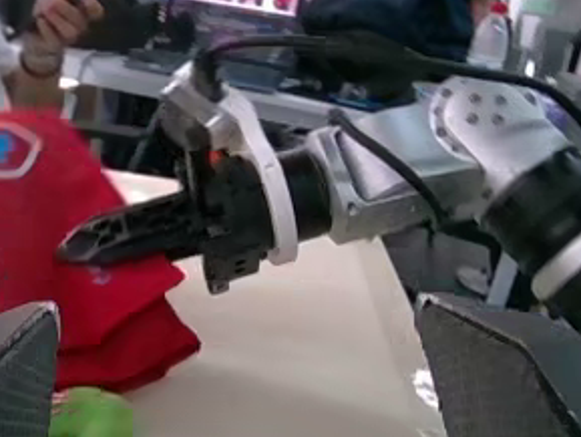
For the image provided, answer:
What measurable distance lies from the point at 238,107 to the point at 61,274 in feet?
0.396

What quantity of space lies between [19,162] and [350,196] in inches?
6.76

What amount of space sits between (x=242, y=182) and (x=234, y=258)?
0.040 m

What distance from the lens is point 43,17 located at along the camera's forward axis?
3.571 feet

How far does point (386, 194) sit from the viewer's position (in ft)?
1.310

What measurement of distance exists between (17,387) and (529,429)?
0.051 meters

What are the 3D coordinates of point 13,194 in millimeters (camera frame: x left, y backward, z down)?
(140, -386, -12)

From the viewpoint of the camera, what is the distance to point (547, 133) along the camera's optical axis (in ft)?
1.369

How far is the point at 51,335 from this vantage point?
99 mm

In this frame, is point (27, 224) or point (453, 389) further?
point (27, 224)

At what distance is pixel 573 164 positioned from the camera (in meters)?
0.407

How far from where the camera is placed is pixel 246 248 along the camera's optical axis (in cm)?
39.6

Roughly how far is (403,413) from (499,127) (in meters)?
0.152

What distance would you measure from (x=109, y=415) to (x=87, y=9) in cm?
91.2

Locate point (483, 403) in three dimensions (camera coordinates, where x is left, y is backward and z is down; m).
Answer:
(-0.021, -0.089, 0.020)

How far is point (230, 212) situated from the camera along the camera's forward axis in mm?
388

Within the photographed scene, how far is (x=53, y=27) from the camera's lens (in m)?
1.101

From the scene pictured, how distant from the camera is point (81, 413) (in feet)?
1.031

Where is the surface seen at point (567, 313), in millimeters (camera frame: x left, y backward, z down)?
(-129, -394, 45)

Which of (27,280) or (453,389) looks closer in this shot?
(453,389)
